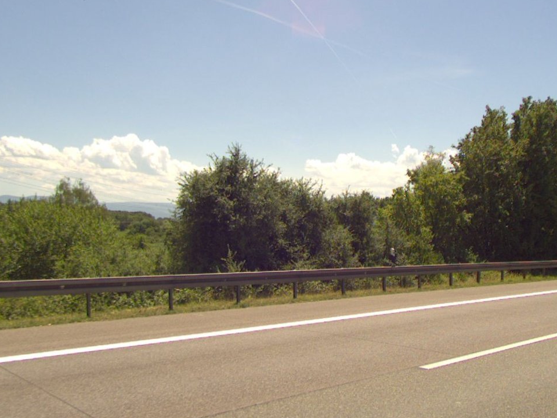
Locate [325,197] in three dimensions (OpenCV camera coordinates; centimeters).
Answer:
(191, -45, 2343)

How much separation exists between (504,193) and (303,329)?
25.0m

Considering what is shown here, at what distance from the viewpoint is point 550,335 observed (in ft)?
30.3

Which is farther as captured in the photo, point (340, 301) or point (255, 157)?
point (255, 157)

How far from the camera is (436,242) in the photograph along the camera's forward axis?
101 ft

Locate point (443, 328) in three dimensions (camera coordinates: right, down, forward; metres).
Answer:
(2.87, 2.01, 9.90)

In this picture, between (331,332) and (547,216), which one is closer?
(331,332)

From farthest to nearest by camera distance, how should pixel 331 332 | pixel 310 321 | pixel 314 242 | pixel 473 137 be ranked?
1. pixel 473 137
2. pixel 314 242
3. pixel 310 321
4. pixel 331 332

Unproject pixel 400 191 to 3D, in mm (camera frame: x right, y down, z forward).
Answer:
(5819, -805, 27486)

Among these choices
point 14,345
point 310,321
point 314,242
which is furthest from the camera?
point 314,242

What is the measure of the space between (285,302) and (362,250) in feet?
30.5

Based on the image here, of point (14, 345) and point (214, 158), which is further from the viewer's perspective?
point (214, 158)

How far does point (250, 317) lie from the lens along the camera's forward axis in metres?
11.4

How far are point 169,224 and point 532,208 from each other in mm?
21377

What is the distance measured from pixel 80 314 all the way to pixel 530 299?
11225 millimetres

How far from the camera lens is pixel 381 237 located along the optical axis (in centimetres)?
2448

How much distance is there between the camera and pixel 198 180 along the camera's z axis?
18.5m

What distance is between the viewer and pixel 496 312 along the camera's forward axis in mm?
12204

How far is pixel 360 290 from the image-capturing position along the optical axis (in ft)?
57.8

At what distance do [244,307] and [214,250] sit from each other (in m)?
5.91

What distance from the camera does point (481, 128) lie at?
3527cm

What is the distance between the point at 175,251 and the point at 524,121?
23.4 metres

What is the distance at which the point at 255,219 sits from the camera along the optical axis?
61.9ft
